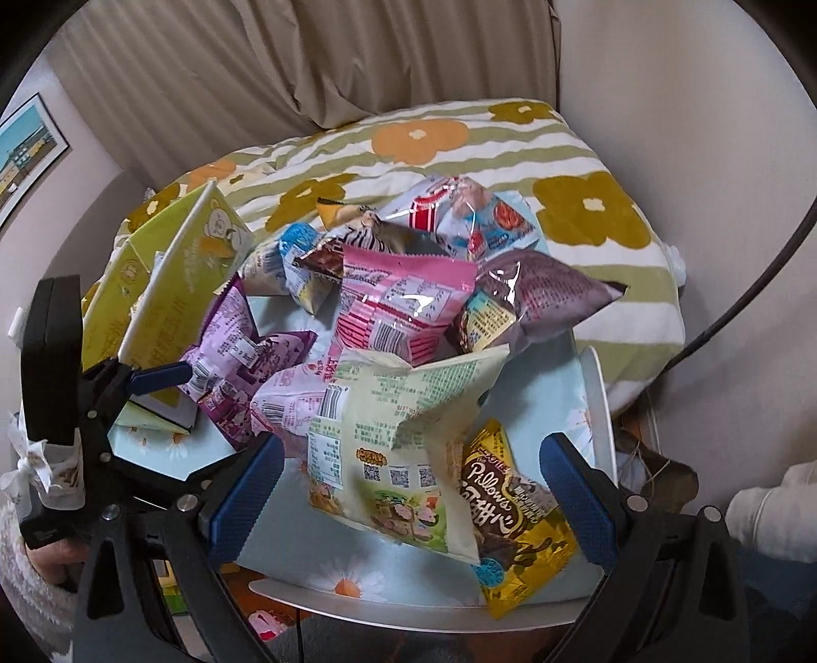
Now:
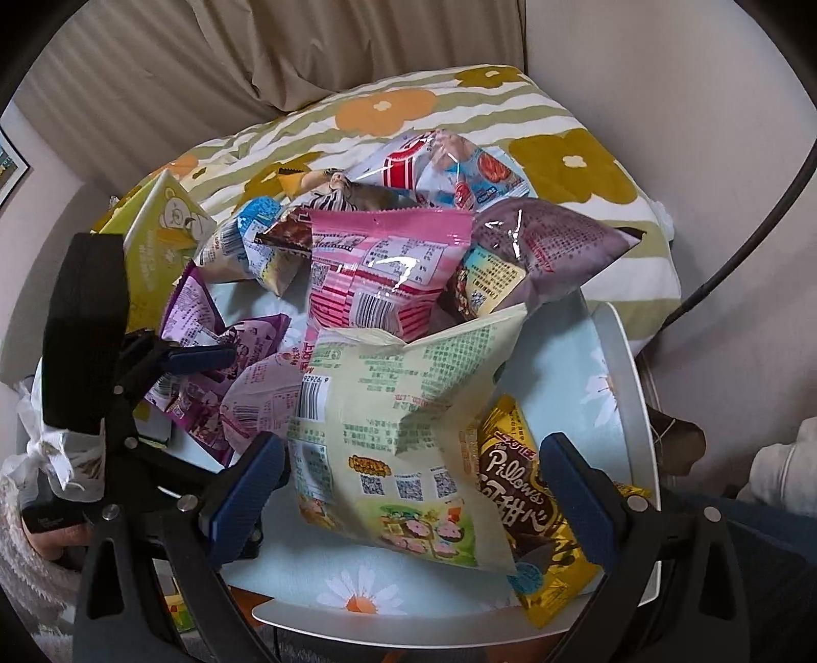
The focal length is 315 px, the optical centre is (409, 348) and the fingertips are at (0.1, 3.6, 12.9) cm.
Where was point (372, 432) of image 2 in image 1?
[376, 432]
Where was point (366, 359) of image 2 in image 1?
[379, 377]
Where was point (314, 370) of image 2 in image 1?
[337, 380]
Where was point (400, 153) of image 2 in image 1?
[425, 198]
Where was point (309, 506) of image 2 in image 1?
[318, 490]
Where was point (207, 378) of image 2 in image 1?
[241, 378]
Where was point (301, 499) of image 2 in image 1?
[312, 484]
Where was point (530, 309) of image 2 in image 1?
[515, 349]
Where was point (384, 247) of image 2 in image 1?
[403, 286]
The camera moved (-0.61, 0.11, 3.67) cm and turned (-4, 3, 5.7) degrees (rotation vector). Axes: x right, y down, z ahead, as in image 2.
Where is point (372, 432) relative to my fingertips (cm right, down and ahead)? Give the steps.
Same point in image 1: (376, 432)
Lens distortion: small
Corrected for the turn = (376, 432) rotated by (4, -3, -5.7) degrees = (367, 413)
Disparity in y = 413 − 432 = -19 px
Pixels from centre = 413 − 348 = 65 px
Depth = (focal length × move down − pixels from centre × move ahead) / disparity = (315 × 0.11 − 65 × 3.67) / (-19) = (34.65 − 238.55) / (-19) = -203.9 / (-19) = 10.7 cm
Right of the camera ≈ -1.3 cm
Down from the camera ≈ 3.0 cm
From the fingertips = (right, down, depth) − fingertips = (-1.3, 3.0, 10.7) − (0.1, 3.6, 12.9) = (-1.4, -0.6, -2.2) cm
Between the fingers? maybe
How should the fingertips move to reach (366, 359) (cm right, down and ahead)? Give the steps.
Same point in image 1: (379, 377)
Lens distortion: small
Corrected for the turn = (379, 377) rotated by (4, -3, -5.7) degrees = (364, 359)
Disparity in x = 364 − 366 = -2 px, too small to triangulate
Depth by eye ≈ 12.2 cm
Right of the camera = (x − centre x) × depth / focal length = (366 − 409) × 12.2 / 315 = -1.7 cm
Down from the camera = (y − centre y) × depth / focal length = (359 − 348) × 12.2 / 315 = 0.4 cm
From the fingertips = (right, down, depth) − fingertips = (-1.7, 0.4, 12.2) − (0.1, 3.6, 12.9) = (-1.8, -3.2, -0.7) cm
Between the fingers? no
